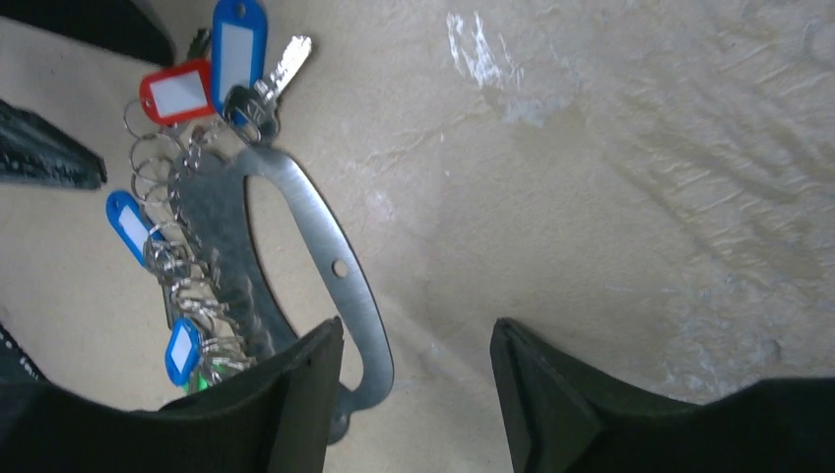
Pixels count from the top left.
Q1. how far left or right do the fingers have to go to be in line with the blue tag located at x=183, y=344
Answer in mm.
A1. Something like 126 millimetres left.

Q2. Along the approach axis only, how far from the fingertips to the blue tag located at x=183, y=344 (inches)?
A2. I'd say 1.3 inches.

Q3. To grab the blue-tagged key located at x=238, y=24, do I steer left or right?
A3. Left.

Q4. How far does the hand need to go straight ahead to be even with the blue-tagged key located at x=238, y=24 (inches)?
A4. 3.6 inches in the pointing direction.

